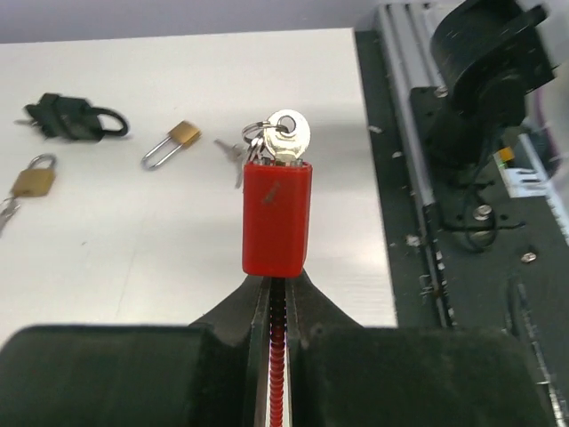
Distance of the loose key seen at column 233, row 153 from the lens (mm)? 391
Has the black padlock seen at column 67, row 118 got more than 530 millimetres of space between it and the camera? no
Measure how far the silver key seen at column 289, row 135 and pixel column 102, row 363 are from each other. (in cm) 8
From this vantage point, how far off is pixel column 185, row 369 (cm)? 3
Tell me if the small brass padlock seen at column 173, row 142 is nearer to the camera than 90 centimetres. yes
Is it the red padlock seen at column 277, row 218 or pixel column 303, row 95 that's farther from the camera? pixel column 303, row 95
